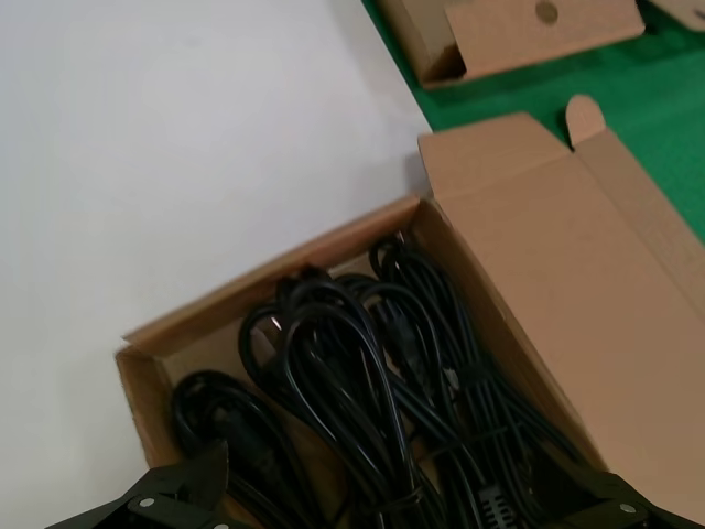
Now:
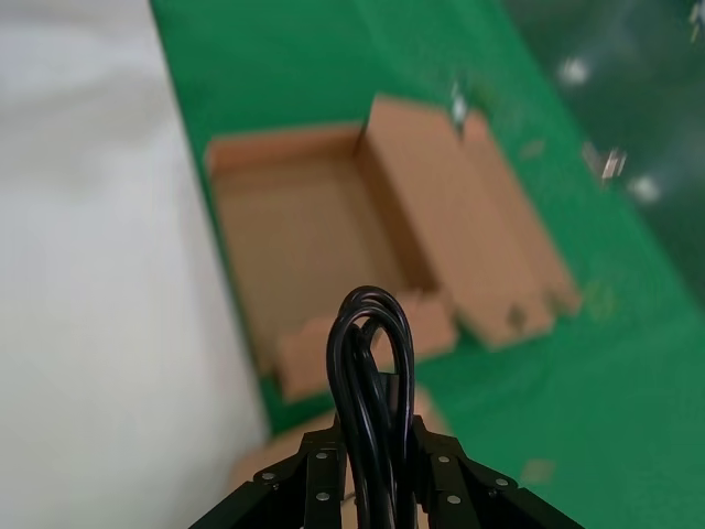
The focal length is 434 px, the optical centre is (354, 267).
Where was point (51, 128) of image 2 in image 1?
out of view
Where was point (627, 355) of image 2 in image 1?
out of view
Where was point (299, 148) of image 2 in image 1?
out of view
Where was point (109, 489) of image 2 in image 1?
[282, 190]
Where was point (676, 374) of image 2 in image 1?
out of view
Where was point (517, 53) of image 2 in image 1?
out of view
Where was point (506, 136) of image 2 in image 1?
out of view
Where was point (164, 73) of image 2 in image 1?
out of view
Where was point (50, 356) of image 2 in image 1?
[190, 69]
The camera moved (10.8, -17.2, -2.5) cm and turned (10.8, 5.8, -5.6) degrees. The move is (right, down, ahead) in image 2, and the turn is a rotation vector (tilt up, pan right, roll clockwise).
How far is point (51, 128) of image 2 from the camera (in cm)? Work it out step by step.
In image 1: out of view, so can't triangulate
Depth by eye ≈ 43.8 cm
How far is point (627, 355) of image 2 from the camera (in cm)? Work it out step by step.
In image 1: out of view, so can't triangulate
Depth by eye ≈ 52.0 cm
